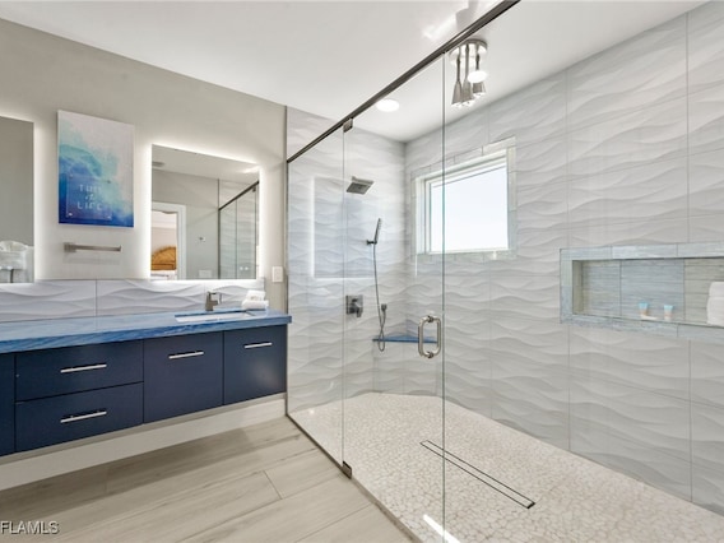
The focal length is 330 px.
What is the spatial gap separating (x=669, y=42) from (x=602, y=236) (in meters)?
1.03

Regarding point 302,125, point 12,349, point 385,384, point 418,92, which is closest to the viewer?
point 12,349

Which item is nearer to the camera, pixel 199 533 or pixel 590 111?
pixel 199 533

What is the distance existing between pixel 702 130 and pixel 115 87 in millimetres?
3387

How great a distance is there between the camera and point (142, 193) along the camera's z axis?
2.35 m

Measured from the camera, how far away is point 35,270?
6.71 feet

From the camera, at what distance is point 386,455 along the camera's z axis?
2.07 metres

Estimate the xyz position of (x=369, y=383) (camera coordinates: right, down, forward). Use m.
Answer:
(0.06, 0.77, 2.28)

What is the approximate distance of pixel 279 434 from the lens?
2.47m

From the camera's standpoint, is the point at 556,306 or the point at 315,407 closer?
the point at 556,306

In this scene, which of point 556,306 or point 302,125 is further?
point 302,125

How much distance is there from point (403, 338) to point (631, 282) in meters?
1.39

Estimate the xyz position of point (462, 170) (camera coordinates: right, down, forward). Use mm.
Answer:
(682, -684, 2207)

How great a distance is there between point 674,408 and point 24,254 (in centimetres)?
367

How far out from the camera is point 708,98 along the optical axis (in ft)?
5.02

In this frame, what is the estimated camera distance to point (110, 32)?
203 cm

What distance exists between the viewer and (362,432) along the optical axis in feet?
7.35

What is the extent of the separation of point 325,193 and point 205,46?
1146 mm

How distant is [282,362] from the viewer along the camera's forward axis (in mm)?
2270

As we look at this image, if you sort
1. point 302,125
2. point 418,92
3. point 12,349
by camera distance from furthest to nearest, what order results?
point 302,125 → point 418,92 → point 12,349

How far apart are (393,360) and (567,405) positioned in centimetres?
115

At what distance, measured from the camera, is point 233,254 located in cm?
266

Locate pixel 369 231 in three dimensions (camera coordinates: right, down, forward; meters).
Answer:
(0.05, -0.27, 2.20)
